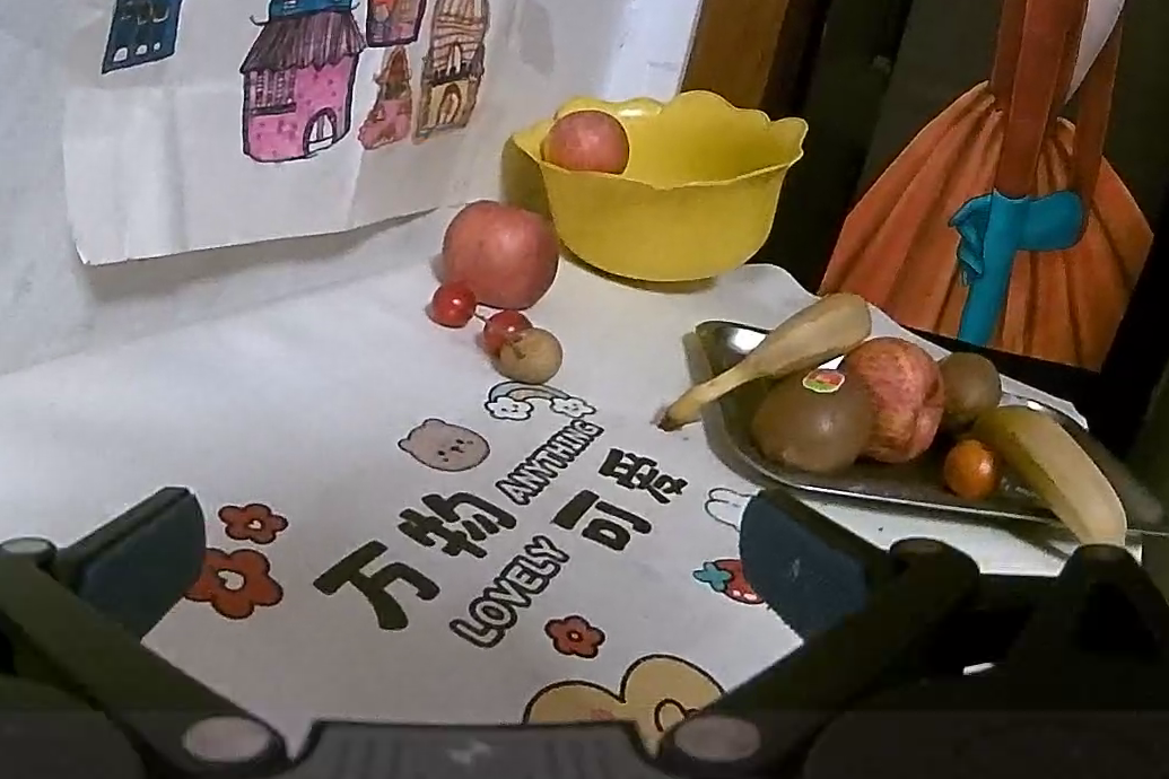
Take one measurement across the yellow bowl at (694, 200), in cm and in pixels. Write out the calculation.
Physical size ≈ 16.8 cm
Edges: (546, 195), (781, 181)
Size in the image = sqrt((781 - 546)^2 + (195 - 181)^2) = 235 px
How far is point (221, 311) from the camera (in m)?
0.394
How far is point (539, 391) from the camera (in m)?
0.411
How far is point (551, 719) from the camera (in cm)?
21.0
